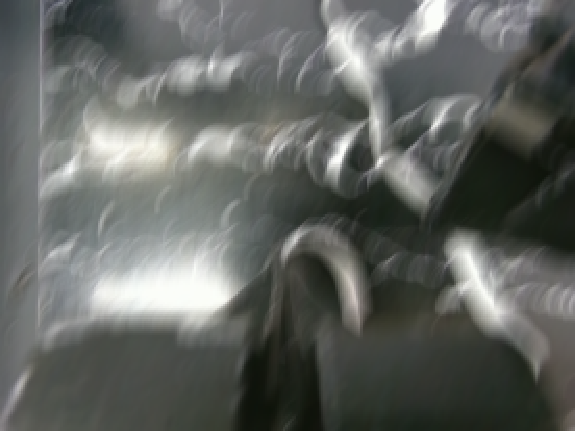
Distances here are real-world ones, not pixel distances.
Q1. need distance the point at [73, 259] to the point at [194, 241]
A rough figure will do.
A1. Around 2 inches

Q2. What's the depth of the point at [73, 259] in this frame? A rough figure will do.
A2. Around 6 inches

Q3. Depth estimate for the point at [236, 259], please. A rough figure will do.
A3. Around 6 inches

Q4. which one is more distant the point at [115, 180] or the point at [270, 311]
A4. The point at [115, 180]

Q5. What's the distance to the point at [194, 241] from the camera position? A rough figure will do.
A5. Around 6 inches

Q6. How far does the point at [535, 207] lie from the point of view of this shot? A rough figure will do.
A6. Around 4 inches

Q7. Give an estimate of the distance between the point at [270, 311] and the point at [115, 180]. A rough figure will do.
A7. Around 4 inches

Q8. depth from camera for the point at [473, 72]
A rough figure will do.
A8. Around 6 inches

